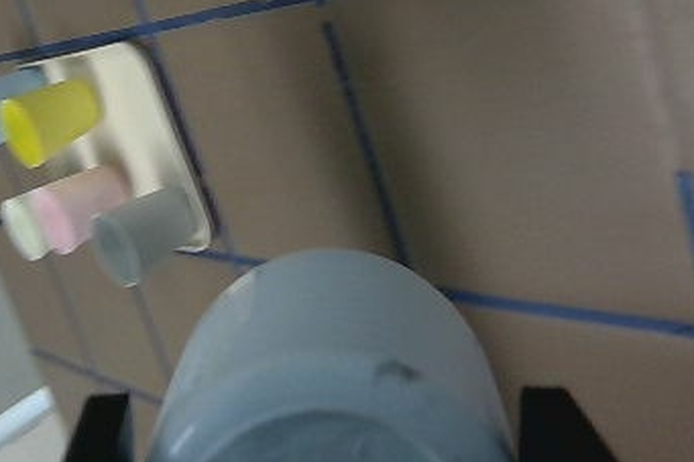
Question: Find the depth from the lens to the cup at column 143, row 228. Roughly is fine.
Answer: 35 inches

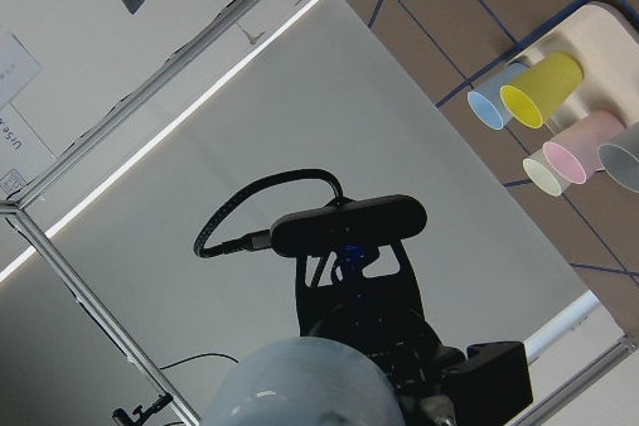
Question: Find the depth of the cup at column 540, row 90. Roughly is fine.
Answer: 31 inches

